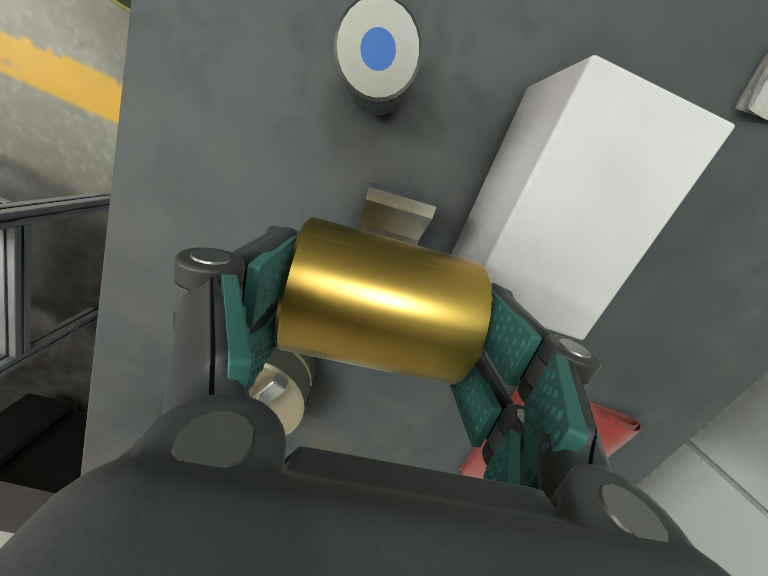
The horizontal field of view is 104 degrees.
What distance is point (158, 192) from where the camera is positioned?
0.20 m

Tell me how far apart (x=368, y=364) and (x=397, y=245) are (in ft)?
0.17

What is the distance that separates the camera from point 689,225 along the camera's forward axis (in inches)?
8.68

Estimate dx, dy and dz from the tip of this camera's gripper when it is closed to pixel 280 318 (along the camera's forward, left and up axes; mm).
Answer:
(-21, 36, 3)

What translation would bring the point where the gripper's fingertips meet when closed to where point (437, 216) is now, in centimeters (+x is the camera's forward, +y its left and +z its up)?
(8.6, -4.0, 6.5)

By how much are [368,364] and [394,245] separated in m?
0.05

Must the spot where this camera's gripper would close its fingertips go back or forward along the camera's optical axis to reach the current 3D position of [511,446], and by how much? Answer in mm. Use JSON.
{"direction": "back", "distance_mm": 38}

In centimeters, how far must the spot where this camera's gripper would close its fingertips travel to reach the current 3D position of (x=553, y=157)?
11.3

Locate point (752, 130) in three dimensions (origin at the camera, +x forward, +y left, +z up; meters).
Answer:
(0.197, -0.241, 0.103)

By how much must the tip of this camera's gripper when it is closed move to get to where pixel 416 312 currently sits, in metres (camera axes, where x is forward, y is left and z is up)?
(-0.017, -0.014, 0.005)

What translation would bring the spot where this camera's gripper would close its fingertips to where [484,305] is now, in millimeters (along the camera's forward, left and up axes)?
(-11, -41, 7)

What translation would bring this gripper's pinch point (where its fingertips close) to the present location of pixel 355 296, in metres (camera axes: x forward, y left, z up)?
(-0.020, 0.009, 0.011)

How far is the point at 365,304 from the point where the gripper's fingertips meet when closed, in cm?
2.2

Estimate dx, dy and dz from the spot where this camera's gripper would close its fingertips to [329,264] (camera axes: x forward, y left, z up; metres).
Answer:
(-0.020, 0.018, 0.022)

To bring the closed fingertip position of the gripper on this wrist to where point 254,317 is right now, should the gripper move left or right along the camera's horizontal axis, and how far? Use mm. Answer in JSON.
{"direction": "left", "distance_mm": 37}

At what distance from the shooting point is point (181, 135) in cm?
19.1

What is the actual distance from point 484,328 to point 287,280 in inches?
2.97

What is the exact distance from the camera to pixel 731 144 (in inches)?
7.86

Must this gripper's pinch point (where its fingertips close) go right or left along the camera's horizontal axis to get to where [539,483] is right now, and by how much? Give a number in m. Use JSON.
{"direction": "right", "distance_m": 0.031}

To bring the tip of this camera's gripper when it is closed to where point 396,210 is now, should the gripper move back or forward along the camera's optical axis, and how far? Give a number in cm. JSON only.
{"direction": "forward", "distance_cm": 4.5}
